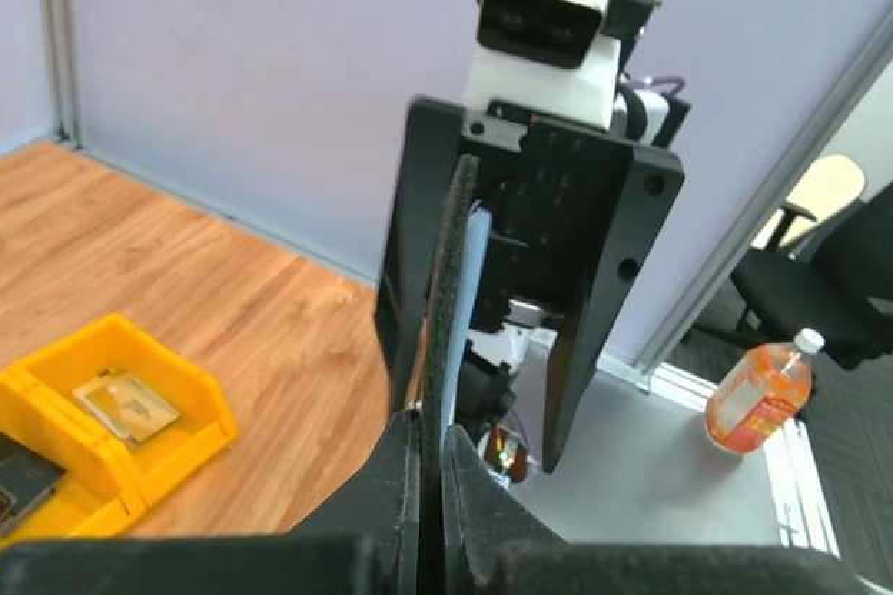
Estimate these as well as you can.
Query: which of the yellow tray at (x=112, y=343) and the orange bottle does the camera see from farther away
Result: orange bottle
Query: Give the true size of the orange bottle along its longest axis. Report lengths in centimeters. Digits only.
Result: 20.3
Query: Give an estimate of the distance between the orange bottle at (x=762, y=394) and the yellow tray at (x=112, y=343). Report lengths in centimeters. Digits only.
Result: 80.7
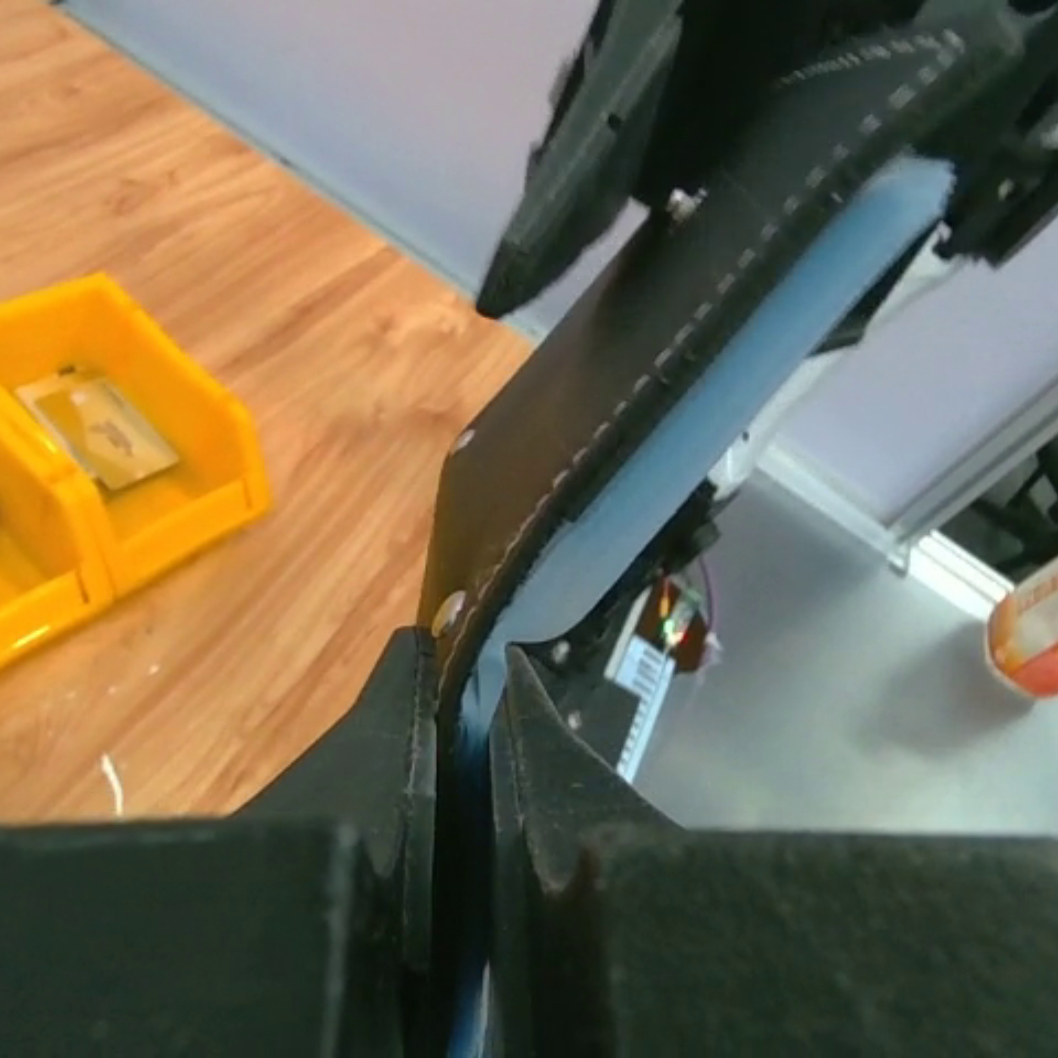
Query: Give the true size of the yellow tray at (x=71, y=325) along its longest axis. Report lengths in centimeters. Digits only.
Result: 18.5
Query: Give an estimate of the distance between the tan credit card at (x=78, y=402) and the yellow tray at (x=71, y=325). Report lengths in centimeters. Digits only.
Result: 4.9
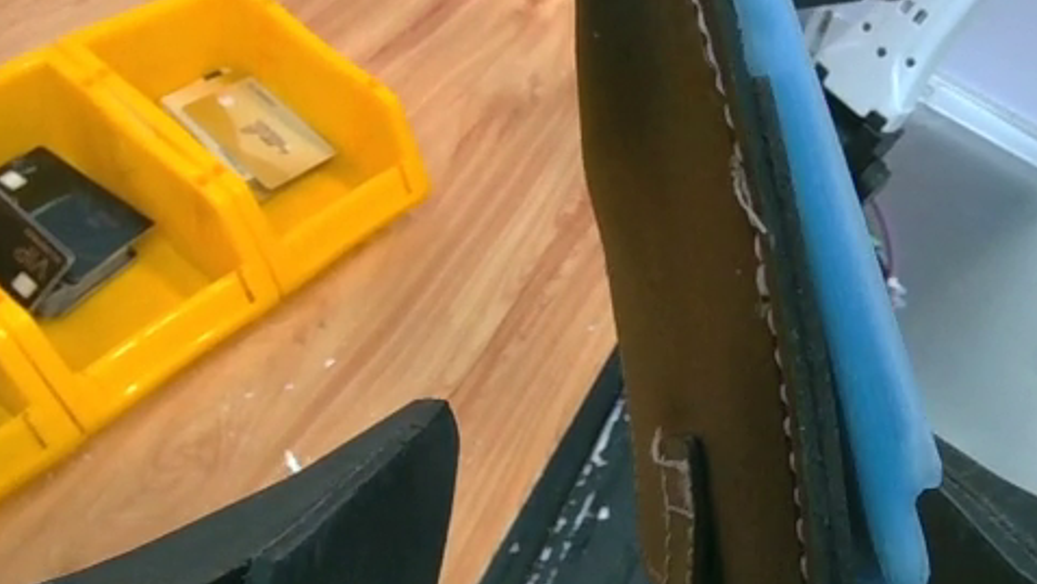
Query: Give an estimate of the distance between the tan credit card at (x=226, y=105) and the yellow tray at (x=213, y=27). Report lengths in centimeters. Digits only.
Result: 4.9
